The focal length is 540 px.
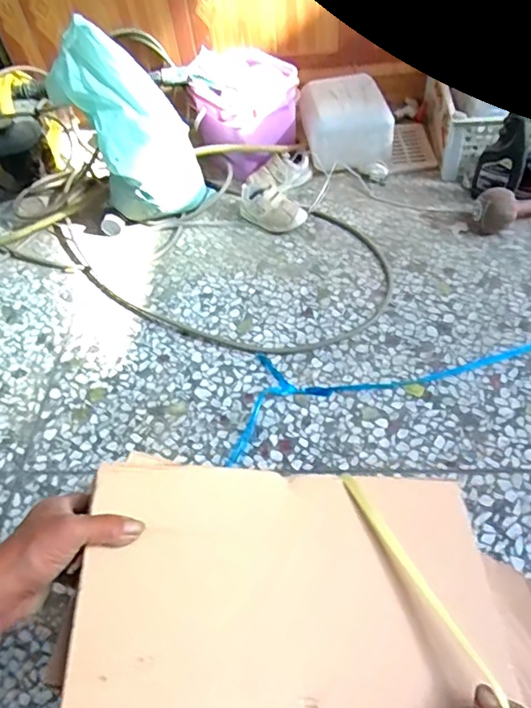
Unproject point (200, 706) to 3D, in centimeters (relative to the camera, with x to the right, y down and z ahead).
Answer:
(-4.8, 26.0, 39.8)

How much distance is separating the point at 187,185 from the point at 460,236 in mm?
571

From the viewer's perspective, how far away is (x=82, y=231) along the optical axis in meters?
1.172

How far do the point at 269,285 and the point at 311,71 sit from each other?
636 millimetres

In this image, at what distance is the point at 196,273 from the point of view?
3.500 ft

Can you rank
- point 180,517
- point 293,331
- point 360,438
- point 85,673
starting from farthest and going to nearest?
point 293,331
point 360,438
point 180,517
point 85,673

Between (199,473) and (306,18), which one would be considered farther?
(306,18)

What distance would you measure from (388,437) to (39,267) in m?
0.783

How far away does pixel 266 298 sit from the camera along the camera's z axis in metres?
1.012

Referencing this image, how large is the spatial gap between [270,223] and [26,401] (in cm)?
57.1

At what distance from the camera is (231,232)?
1130mm

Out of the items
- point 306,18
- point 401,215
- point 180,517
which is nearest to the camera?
point 180,517

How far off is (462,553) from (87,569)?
338 mm

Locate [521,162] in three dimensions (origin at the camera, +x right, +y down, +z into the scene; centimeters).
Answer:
(49.4, -36.9, 103.9)

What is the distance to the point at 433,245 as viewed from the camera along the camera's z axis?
3.468 ft

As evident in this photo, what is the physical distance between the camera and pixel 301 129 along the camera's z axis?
4.174ft

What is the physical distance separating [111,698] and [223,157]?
108.0 centimetres

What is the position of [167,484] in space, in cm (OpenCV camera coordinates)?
(-8.8, 11.7, 48.2)

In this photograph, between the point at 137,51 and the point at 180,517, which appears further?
the point at 137,51

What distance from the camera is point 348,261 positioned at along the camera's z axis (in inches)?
41.22

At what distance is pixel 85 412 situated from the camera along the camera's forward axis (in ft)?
2.949

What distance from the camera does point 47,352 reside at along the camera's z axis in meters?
0.982

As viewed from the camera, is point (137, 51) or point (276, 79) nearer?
point (276, 79)
